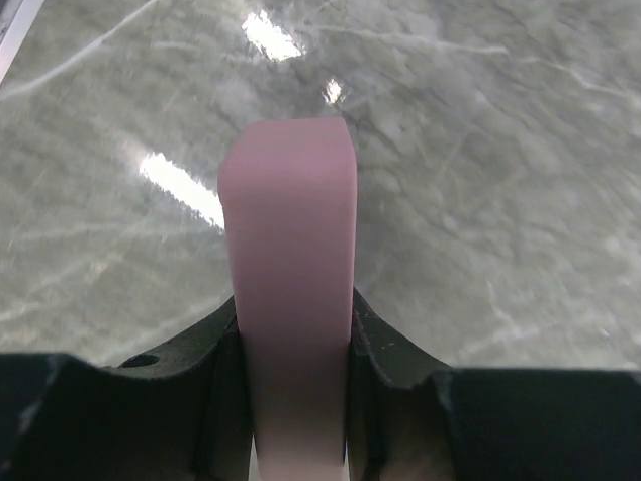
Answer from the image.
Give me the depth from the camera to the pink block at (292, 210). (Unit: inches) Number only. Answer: 3.0
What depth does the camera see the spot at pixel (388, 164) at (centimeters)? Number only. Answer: 18.9
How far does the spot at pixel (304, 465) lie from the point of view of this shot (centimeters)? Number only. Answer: 11.5
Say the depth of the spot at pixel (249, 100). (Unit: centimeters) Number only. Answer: 17.5
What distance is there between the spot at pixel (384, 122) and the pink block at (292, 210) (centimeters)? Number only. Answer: 12.1
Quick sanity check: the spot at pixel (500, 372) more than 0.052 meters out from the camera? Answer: no
